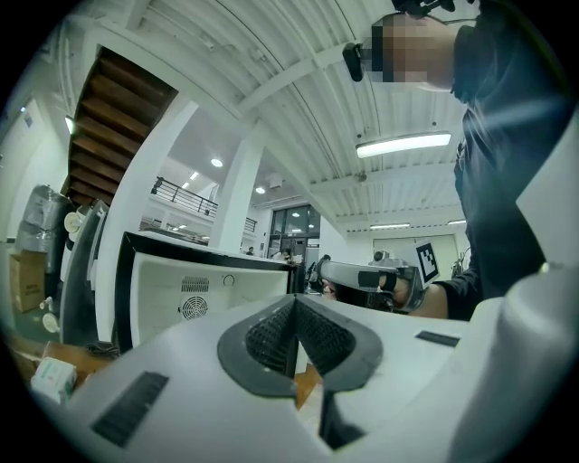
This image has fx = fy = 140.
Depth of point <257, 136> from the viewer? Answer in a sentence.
That's 1.47 metres.

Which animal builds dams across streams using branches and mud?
The beaver.

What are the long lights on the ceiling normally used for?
Lighting up the room.

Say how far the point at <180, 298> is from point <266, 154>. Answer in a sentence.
It comes to 1.96 metres.

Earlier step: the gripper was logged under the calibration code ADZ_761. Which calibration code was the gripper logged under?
The gripper was logged under calibration code ADZ_761.

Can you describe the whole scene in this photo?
This is a fisheye view of a bright indoor space with a white beamed ceiling, strip lights and a wooden staircase on the left. Dark gripper fingers are in the foreground, and a white box-like appliance with a dark edge and a vent stands behind them. A person in dark clothes is on the right, near a handheld device.

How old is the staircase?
The photo can't show that.

